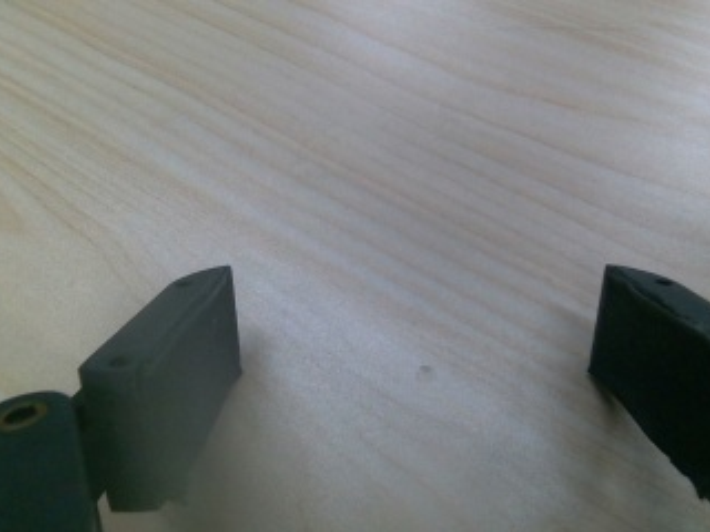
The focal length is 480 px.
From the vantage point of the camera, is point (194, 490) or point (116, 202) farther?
point (116, 202)

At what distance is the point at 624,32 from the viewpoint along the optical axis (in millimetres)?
155

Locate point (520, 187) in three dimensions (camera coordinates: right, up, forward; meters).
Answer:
(0.044, 0.021, 0.125)

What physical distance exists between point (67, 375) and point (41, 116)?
8.3 centimetres

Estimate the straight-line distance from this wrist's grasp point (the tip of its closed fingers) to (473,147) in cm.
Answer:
4.8

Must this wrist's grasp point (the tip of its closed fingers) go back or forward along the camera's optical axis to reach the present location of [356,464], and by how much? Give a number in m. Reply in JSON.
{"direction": "back", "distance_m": 0.018}

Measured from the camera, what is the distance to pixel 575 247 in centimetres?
11.6

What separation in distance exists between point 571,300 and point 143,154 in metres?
0.118

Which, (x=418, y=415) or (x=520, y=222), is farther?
(x=520, y=222)

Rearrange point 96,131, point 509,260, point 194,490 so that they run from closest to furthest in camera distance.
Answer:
point 194,490 < point 509,260 < point 96,131

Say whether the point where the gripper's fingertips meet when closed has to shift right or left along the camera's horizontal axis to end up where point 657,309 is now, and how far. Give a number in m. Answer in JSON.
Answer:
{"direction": "right", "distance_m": 0.033}

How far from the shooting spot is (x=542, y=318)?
0.107m

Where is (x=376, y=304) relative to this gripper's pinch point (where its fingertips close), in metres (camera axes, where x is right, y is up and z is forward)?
(-0.008, -0.003, -0.002)

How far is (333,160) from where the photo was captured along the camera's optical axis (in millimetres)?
132

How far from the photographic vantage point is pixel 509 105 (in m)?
0.140

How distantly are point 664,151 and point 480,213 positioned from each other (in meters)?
0.058

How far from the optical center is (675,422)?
7.0 centimetres

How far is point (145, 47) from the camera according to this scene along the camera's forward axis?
0.157 meters

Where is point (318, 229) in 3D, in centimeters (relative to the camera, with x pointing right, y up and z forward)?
(-0.9, 0.9, 12.1)

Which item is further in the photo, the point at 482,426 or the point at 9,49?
the point at 9,49

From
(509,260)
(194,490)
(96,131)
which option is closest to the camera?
(194,490)

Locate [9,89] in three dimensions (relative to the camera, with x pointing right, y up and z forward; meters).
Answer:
(-0.105, 0.054, 0.150)

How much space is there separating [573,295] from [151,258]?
0.100m

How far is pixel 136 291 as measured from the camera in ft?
0.374

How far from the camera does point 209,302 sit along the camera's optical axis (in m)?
0.077

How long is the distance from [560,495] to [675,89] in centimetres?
12.4

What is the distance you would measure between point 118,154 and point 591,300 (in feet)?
0.422
